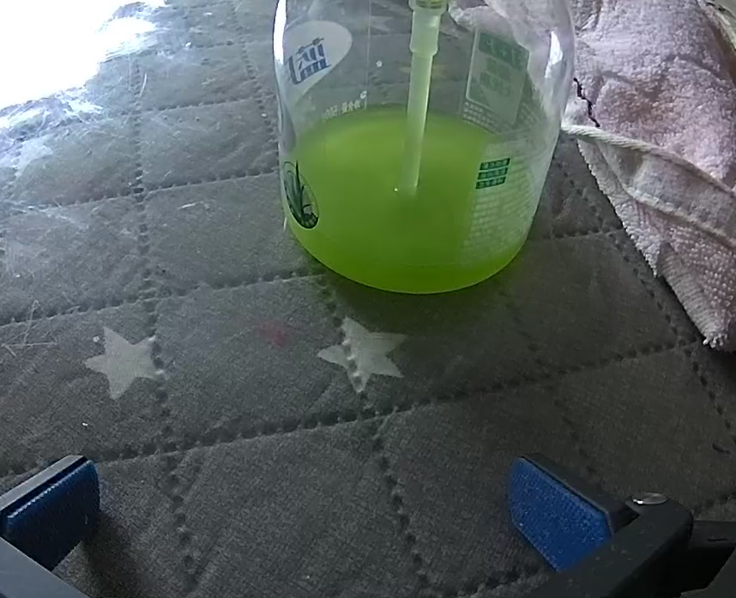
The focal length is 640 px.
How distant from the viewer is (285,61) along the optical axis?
159mm

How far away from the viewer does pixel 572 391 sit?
7.05 inches

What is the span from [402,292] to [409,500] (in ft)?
0.225

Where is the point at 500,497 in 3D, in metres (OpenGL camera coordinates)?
(0.035, -0.050, -0.156)

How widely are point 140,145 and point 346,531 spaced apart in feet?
0.568

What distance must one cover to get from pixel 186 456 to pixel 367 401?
51 millimetres

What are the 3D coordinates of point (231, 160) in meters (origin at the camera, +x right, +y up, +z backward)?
(-0.052, 0.053, -0.236)

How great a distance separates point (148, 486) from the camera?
0.150 metres

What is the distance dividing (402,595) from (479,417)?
5.4 cm

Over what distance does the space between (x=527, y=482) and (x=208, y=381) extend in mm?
89

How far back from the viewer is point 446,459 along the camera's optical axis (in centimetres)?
16.2

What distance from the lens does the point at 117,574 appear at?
13.4 cm

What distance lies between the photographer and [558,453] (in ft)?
0.542

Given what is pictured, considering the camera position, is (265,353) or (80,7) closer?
(265,353)

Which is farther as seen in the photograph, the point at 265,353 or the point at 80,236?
the point at 80,236

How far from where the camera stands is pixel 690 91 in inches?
8.71

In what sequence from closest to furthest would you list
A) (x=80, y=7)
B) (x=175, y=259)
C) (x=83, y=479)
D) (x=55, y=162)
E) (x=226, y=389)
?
(x=83, y=479), (x=226, y=389), (x=175, y=259), (x=55, y=162), (x=80, y=7)

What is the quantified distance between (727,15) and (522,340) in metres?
0.407

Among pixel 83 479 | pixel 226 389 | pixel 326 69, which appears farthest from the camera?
pixel 226 389

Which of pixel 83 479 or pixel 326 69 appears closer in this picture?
pixel 83 479

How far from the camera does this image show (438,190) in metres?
0.162

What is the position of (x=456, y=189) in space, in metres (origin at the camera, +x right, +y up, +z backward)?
(0.023, 0.028, -0.162)

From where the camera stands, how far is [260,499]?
0.151 m
